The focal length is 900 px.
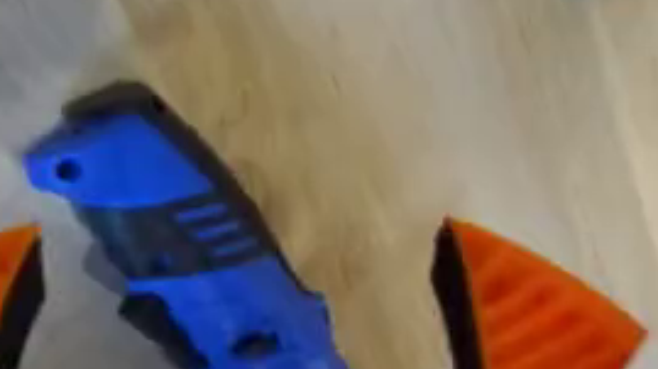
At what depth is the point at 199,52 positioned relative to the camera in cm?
28.9

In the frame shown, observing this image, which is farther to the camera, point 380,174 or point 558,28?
point 558,28

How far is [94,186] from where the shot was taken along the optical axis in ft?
0.773

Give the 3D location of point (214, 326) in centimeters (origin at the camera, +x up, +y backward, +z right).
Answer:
(-4.1, -25.7, -3.3)

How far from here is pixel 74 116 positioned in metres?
0.252

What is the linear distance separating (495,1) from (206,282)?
18.4 centimetres

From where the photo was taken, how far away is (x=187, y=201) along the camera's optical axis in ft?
0.794

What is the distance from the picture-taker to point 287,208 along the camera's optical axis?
324 mm

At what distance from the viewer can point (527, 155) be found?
400 millimetres

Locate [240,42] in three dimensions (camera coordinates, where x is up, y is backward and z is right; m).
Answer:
(0.047, -0.298, -0.030)

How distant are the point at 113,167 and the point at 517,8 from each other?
0.206m

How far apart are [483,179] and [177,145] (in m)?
0.181

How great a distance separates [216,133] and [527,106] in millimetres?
154

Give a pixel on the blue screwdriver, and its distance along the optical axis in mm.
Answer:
(223, 350), 260 mm

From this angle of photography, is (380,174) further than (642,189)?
No

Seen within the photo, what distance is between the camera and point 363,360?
0.363 m

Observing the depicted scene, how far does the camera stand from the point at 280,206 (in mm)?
322

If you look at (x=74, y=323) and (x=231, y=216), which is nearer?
(x=231, y=216)
